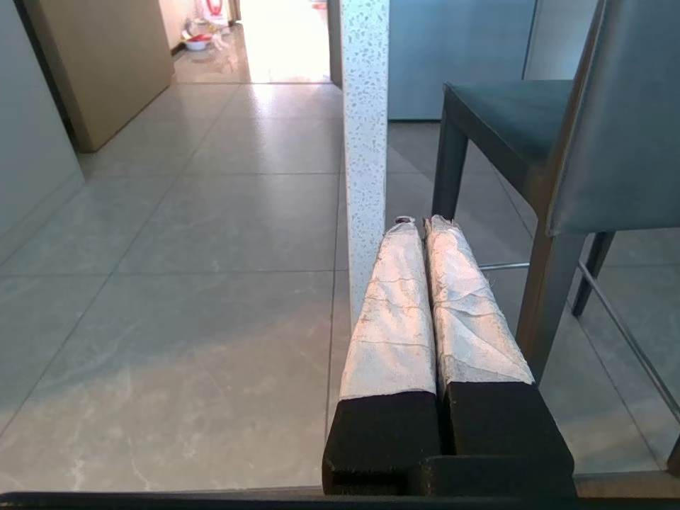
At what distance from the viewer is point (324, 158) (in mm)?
1870

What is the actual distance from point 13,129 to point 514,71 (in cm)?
187.1

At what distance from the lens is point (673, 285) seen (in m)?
1.170

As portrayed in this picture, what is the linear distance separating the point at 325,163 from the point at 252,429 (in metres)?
1.176

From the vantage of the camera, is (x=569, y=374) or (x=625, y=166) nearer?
(x=625, y=166)

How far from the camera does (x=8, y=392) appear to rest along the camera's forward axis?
98.4 cm

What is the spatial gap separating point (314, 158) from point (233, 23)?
2.846 meters

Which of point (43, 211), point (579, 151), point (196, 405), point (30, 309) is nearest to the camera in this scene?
point (579, 151)

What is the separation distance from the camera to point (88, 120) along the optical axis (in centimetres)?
192.8

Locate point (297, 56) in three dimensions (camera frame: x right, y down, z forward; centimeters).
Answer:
(-27.4, -134.6, 318.4)

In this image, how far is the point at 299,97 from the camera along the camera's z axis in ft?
8.159

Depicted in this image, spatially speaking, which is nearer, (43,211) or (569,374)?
(569,374)

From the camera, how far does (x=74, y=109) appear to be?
1.868 meters

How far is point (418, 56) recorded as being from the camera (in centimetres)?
198.5

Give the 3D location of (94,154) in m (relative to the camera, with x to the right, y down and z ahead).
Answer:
(-0.979, -0.405, 1.952)

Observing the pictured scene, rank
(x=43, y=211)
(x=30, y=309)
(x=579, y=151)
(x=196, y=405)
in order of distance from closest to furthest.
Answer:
(x=579, y=151)
(x=196, y=405)
(x=30, y=309)
(x=43, y=211)

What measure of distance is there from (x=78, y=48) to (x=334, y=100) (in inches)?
44.54

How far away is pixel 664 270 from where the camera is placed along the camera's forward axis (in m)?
1.223

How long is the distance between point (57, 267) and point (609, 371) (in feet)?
4.669

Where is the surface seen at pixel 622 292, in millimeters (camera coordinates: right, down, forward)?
(748, 100, 1152)

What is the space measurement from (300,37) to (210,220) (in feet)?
8.645

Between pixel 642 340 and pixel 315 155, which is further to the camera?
pixel 315 155

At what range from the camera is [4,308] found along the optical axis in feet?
3.916
